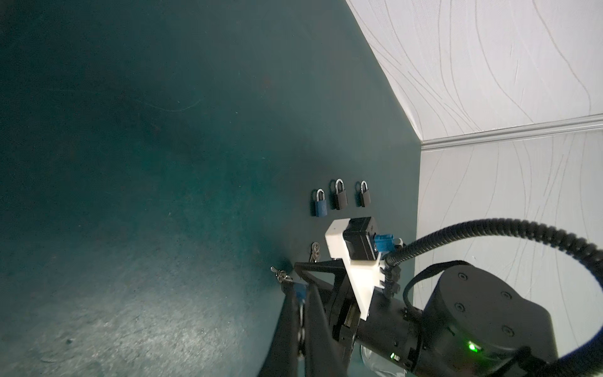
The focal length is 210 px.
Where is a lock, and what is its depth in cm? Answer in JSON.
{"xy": [365, 195], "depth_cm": 45.7}
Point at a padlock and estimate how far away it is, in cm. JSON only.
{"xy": [340, 194], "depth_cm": 38.6}
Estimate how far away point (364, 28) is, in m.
0.508
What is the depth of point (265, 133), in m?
0.280
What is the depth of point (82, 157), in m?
0.156
